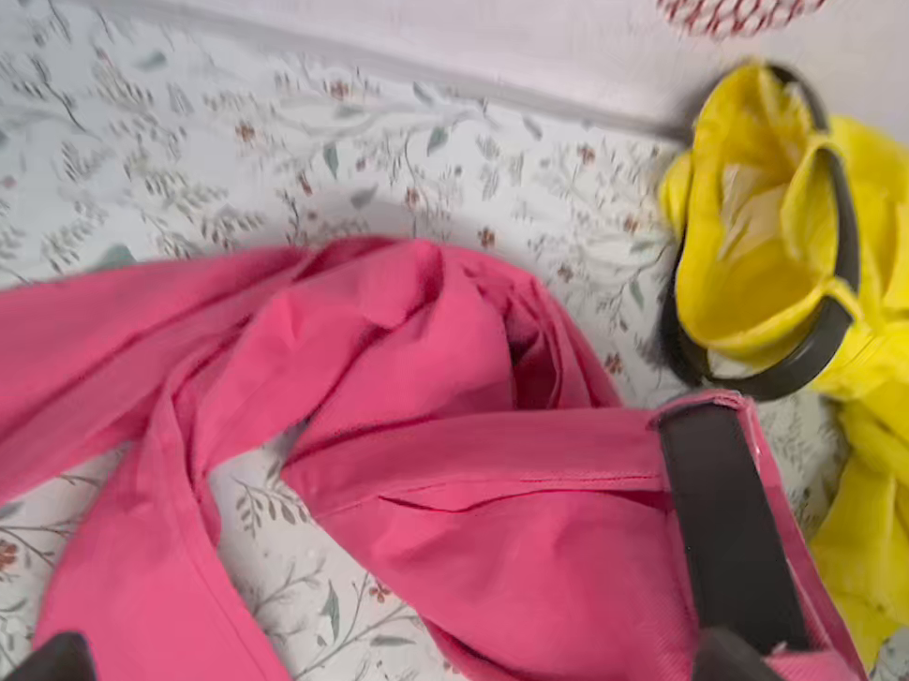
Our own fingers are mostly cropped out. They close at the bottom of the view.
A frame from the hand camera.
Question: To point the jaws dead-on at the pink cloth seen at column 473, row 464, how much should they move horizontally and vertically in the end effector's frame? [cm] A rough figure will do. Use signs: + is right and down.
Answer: 3, 11

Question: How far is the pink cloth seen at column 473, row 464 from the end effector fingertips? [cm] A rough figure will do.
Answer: 20

